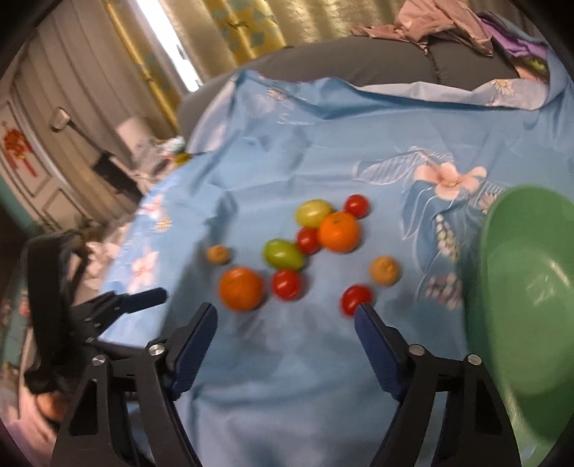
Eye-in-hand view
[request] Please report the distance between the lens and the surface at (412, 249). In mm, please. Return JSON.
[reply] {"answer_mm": 196}
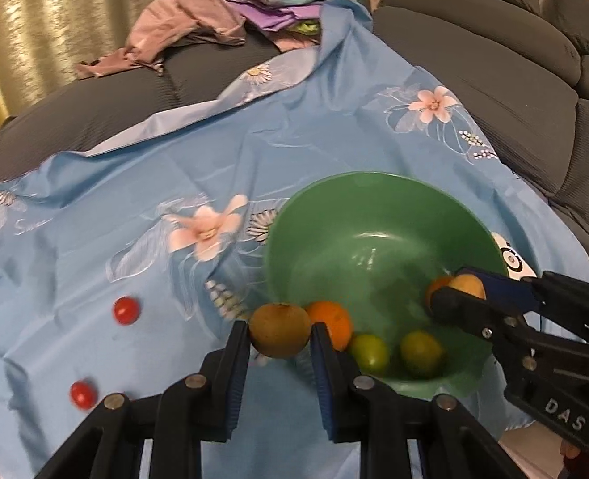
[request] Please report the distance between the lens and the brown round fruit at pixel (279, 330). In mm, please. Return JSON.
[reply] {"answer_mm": 105}
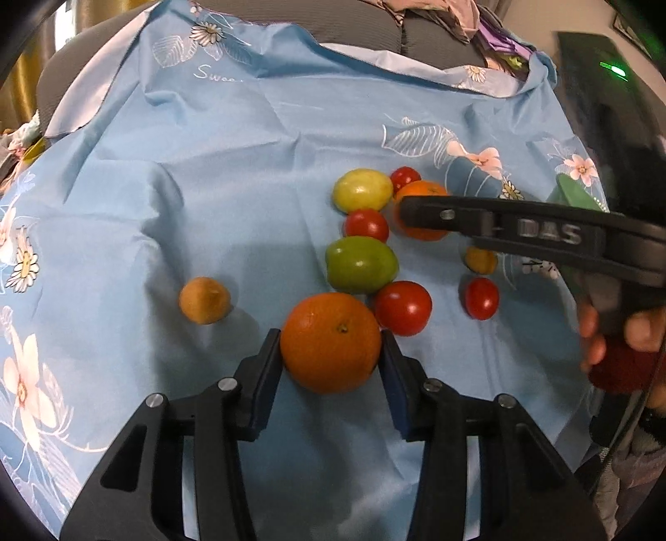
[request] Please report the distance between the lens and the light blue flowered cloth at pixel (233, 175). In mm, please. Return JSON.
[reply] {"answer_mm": 170}
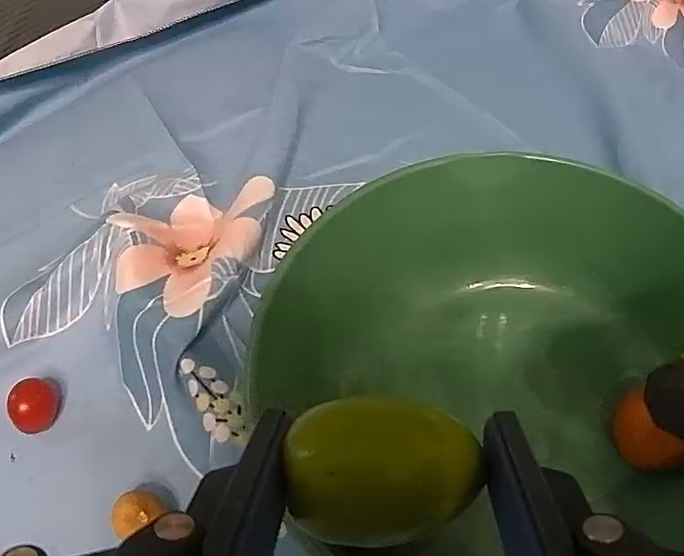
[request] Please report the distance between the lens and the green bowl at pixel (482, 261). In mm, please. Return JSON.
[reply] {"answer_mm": 263}
